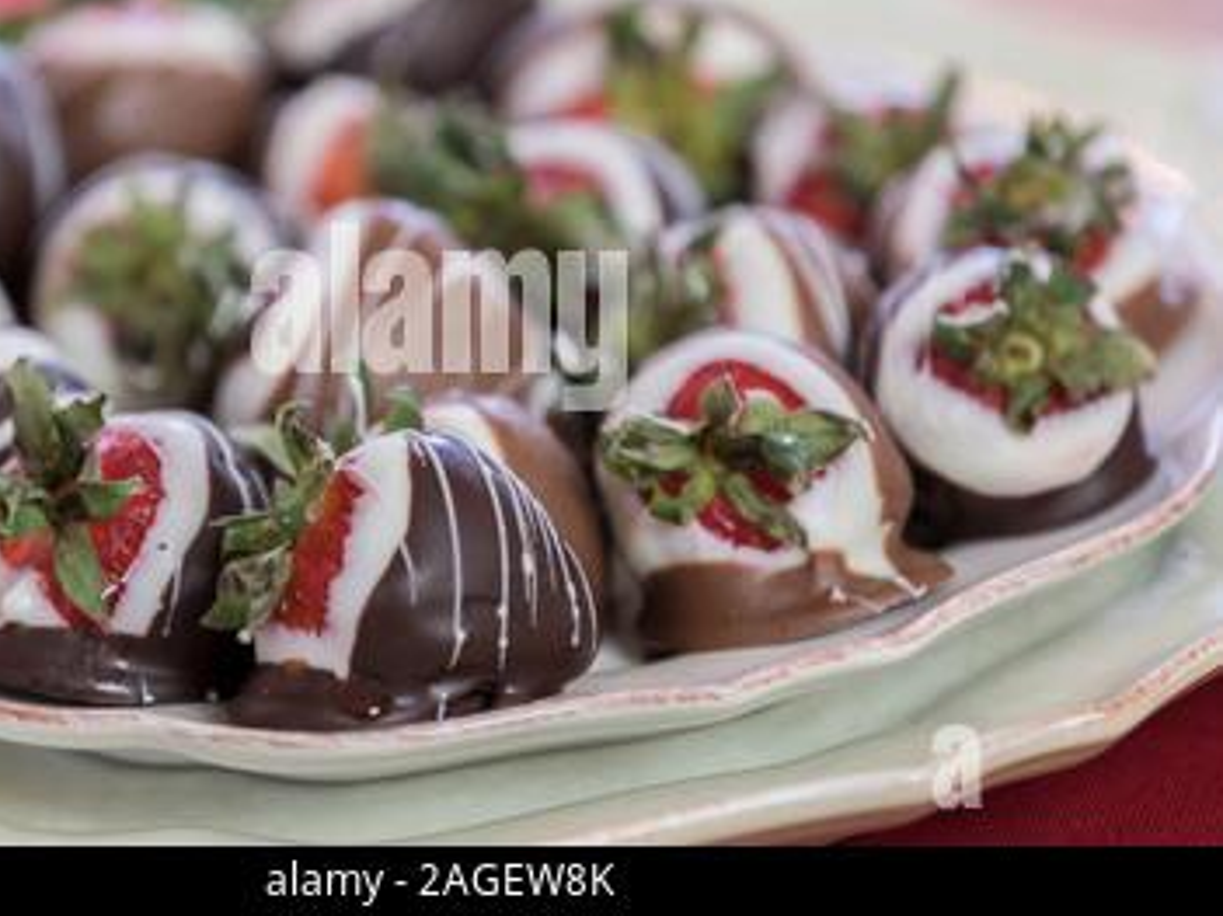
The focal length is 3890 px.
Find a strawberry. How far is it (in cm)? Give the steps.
Position in the image: (729, 454)
Endpoints: (604, 461), (862, 433)
Apparent size = √((862 − 604)² + (461 − 433)²) = 260 px
Actual size ≈ 3.5 cm
Distance = focal length × actual size / apparent size = 3890 × 3.5 / 260 = 52.4 cm
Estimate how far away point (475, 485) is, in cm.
51.0
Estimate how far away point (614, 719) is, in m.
0.51
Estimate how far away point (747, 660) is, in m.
0.52
